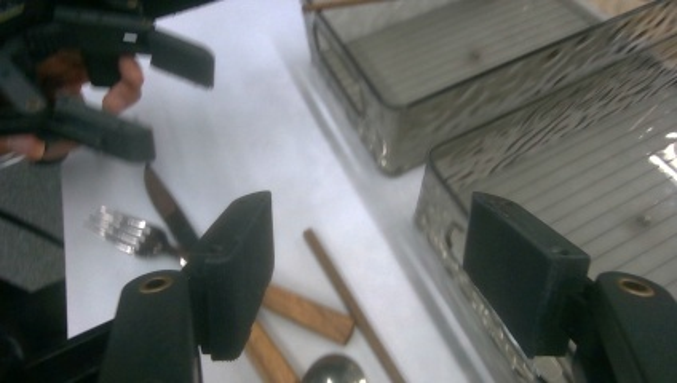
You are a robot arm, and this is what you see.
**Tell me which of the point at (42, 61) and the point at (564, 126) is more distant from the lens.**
point at (564, 126)

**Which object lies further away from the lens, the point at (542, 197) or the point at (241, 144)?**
point at (241, 144)

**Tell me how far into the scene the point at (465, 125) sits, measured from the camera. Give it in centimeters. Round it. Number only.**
23

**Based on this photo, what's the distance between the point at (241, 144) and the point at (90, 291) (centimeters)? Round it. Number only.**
15

